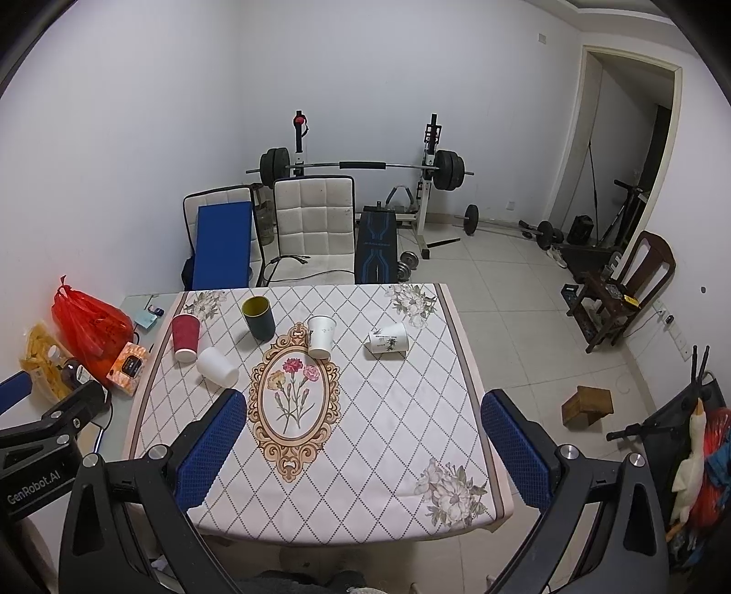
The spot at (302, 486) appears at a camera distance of 18.3 inches.
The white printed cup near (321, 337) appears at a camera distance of 25.8 inches.
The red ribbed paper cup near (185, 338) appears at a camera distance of 24.6 inches.
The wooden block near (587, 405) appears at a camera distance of 42.6 inches.
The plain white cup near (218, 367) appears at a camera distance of 22.7 inches.
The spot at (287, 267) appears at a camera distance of 54.9 inches.
